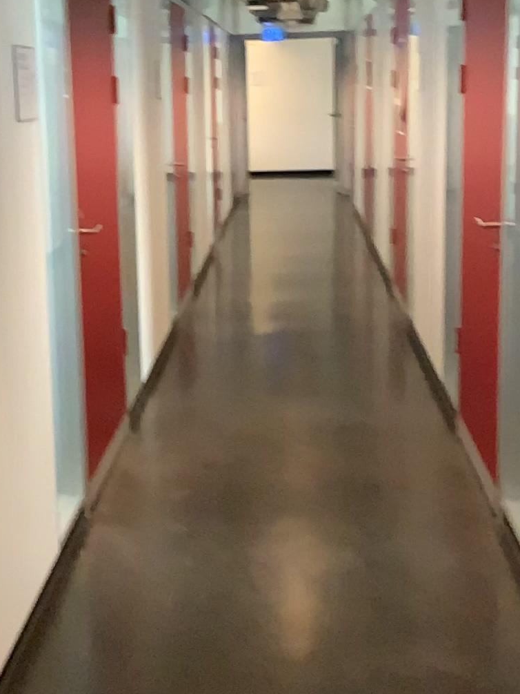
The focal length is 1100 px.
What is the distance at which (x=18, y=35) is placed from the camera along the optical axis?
9.91ft

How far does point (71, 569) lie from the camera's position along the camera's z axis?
3705 millimetres

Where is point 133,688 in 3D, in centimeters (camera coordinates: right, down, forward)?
(-34, 90, 300)

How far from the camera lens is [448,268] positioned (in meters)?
4.79

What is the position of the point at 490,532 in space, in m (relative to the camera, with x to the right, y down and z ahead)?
(0.79, 0.64, 3.94)

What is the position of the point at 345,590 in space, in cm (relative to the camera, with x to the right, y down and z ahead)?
(26, 75, 354)

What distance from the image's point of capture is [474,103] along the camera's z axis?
159 inches

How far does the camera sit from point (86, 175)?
4.08 m

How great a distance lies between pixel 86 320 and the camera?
4141 millimetres

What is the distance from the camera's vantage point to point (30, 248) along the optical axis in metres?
3.15

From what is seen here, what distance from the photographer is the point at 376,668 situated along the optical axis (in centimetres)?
311

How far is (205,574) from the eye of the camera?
3.66m
